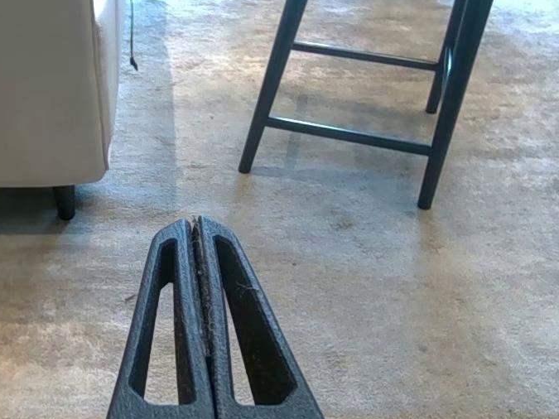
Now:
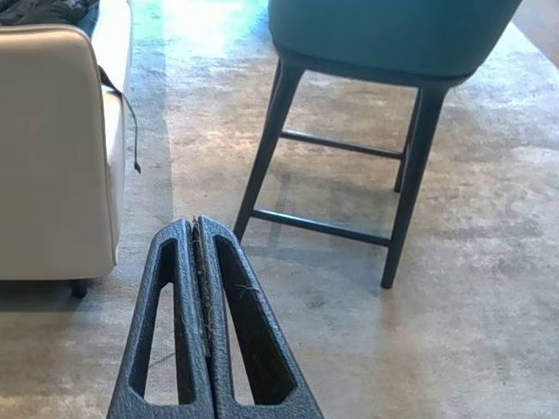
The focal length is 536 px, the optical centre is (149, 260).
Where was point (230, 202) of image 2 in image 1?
[239, 124]
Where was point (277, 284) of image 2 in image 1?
[297, 205]
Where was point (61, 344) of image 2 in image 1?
[44, 267]
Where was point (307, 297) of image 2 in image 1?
[332, 218]
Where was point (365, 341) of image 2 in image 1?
[403, 264]
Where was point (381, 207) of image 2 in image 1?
[412, 128]
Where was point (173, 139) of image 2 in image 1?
[175, 63]
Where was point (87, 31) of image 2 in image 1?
out of view
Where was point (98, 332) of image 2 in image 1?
[88, 255]
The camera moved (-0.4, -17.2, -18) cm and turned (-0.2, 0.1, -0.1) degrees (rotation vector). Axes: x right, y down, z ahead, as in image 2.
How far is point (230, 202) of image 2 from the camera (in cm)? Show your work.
In image 1: (239, 124)
Lens distortion: small
Without the rotation = (239, 124) rotated by (0.2, -0.1, 0.1) degrees = (238, 122)
Shift in y = 122 - 202 = -80 px
Pixels from centre = 122 - 260 = -138 px
Depth = (focal length * move down - pixels from centre * move ahead) / shift = (536 * (-17.2) - (-138) * (-18)) / (-80) = (-9219.2 - 2484) / (-80) = -11703.2 / (-80) = 146.3 cm
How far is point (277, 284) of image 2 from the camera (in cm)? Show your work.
In image 1: (297, 205)
Lens distortion: small
Without the rotation = (297, 205) rotated by (0.2, -0.1, 0.1) degrees = (296, 203)
Shift in y = 203 - 284 = -81 px
Pixels from centre = 203 - 260 = -57 px
Depth = (focal length * move down - pixels from centre * move ahead) / shift = (536 * (-17.2) - (-57) * (-18)) / (-81) = (-9219.2 - 1026) / (-81) = -10245.2 / (-81) = 126.5 cm
